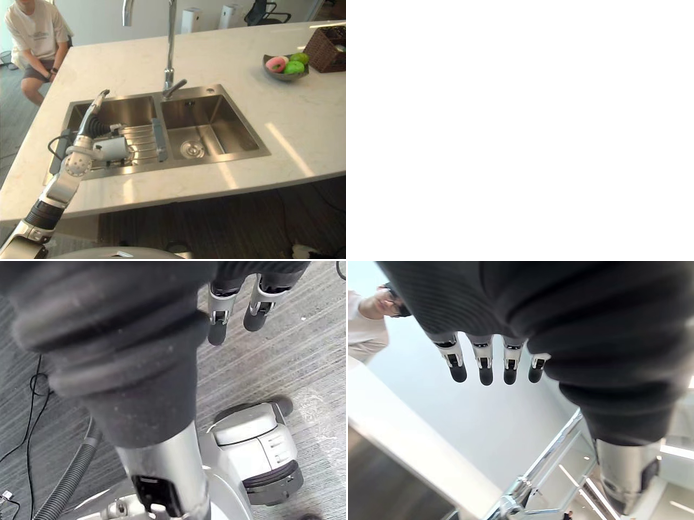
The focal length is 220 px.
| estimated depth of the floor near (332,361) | 55.6 centimeters |
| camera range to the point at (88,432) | 73.3 centimeters |
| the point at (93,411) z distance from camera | 6.1 centimeters |
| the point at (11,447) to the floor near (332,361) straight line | 111.1 centimeters |
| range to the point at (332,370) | 55.5 centimeters |
